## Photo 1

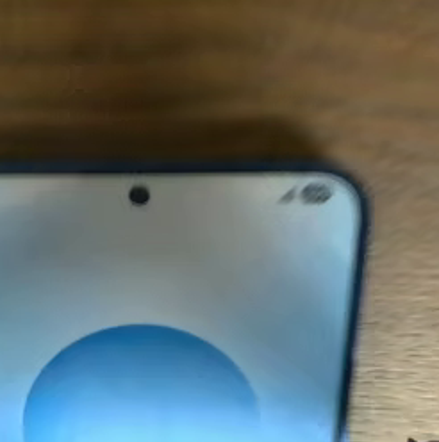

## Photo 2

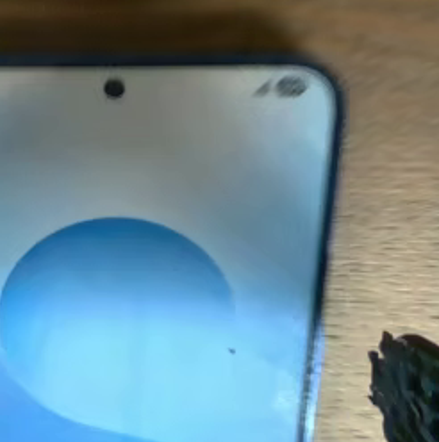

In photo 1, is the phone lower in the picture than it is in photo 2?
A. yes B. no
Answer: A
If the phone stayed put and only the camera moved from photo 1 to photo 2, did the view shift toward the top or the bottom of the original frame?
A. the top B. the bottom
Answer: B
